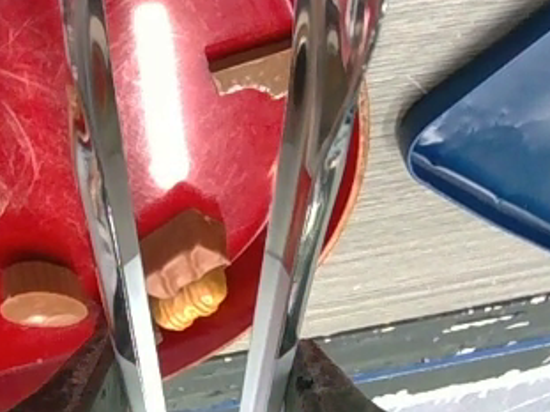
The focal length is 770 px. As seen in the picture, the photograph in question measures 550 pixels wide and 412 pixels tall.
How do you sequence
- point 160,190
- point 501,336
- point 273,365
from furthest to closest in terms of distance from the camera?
point 501,336, point 160,190, point 273,365

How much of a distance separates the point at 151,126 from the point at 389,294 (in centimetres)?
18.3

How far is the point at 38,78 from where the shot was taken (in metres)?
0.200

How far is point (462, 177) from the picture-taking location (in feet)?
0.958

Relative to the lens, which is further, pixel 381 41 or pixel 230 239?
pixel 230 239

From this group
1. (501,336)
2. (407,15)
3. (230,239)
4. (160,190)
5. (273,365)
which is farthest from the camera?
(501,336)

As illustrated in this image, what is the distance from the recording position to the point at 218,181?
25.7cm

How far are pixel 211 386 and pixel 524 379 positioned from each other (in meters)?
0.224

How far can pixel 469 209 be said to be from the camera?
296 mm

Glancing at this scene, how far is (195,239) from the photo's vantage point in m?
0.263

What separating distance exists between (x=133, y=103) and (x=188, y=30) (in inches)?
1.15

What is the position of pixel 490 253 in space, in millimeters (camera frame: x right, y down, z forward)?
(98, 22, 359)

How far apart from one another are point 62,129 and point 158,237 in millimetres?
64

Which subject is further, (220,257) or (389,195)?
(389,195)

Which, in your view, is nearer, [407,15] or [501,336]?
[407,15]

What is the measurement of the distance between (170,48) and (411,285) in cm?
20.3

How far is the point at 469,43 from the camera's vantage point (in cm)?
23.5

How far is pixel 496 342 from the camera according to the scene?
1.492 feet

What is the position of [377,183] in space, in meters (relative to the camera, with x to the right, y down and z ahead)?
(0.037, -0.008, 0.287)

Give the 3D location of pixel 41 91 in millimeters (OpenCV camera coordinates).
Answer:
(-63, -31, 204)

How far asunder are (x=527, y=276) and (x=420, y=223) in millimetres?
99

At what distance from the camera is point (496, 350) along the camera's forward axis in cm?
46.4

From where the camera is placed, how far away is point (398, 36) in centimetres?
22.5
